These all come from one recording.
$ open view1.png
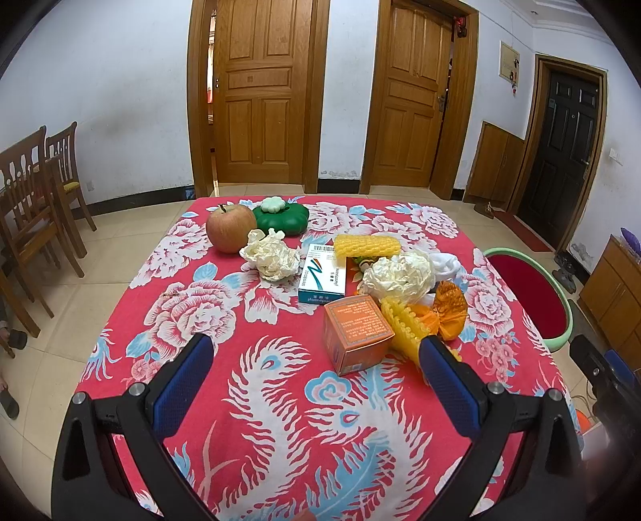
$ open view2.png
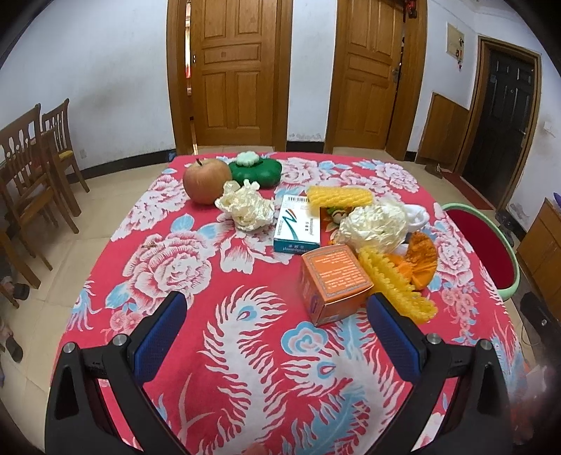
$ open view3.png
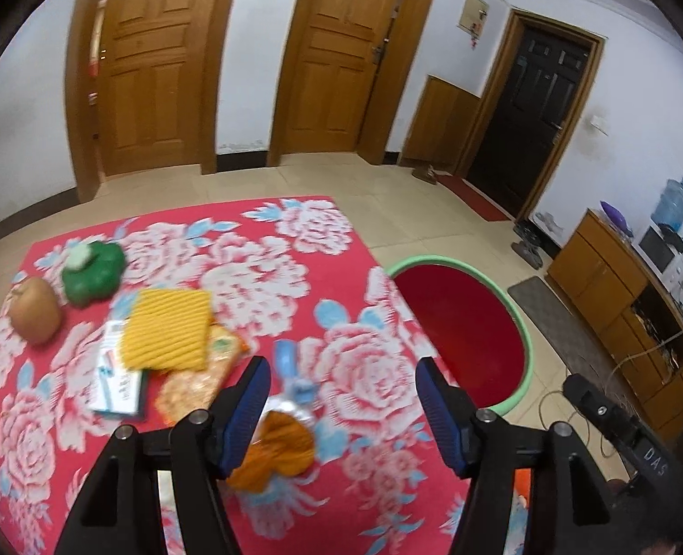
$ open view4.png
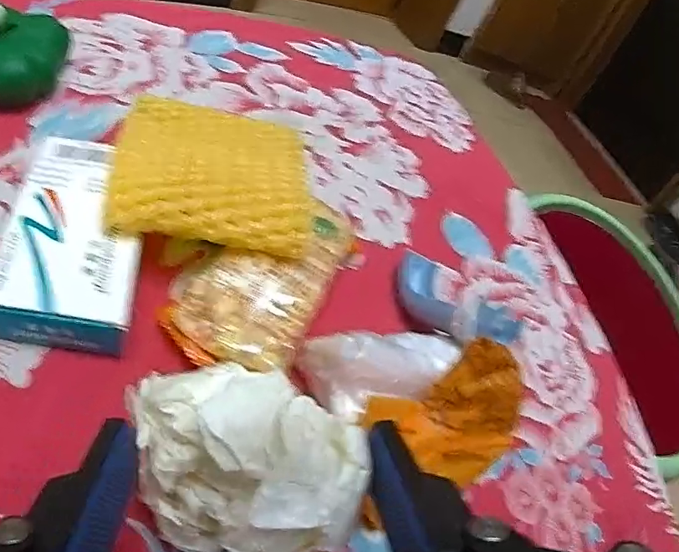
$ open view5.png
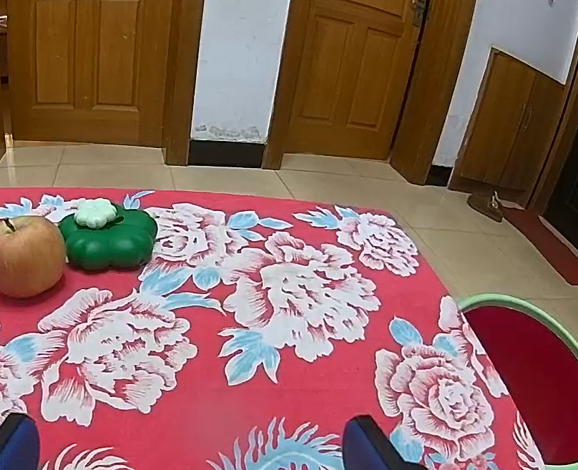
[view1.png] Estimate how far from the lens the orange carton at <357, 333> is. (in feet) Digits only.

0.6

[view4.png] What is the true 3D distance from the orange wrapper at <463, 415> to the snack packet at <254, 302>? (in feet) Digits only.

0.3

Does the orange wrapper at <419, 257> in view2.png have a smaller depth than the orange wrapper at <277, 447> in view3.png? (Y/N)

N

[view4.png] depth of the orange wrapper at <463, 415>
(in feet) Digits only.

0.5

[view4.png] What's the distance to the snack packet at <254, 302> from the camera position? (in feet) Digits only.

0.6

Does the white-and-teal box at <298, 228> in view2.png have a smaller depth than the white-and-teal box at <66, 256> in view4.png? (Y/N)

N

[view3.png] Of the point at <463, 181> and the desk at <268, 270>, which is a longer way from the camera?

point at <463, 181>

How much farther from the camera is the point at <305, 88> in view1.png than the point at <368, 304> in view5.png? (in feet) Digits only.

3.7

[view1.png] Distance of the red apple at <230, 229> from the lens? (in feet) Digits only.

1.0

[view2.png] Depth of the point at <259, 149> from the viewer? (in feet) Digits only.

6.2

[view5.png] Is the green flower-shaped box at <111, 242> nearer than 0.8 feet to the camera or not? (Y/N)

N

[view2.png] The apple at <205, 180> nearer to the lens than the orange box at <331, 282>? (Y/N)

N

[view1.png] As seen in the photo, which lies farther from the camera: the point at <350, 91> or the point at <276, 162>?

point at <276, 162>

